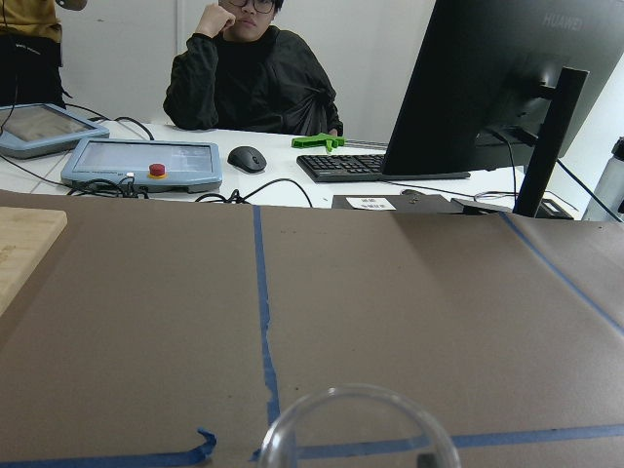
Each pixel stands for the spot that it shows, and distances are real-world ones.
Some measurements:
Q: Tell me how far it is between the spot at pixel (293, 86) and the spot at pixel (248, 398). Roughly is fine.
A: Around 122 centimeters
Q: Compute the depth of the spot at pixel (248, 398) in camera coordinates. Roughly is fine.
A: Around 36 centimeters
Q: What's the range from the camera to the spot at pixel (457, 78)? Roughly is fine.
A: Around 69 centimeters
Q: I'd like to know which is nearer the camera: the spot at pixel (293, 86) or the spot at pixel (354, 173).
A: The spot at pixel (354, 173)
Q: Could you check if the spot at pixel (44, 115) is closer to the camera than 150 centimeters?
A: Yes
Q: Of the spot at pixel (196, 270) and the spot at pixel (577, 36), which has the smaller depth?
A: The spot at pixel (196, 270)
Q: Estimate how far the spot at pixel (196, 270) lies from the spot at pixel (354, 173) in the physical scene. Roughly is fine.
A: Around 65 centimeters
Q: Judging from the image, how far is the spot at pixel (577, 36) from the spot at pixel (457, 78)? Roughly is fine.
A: Around 26 centimeters
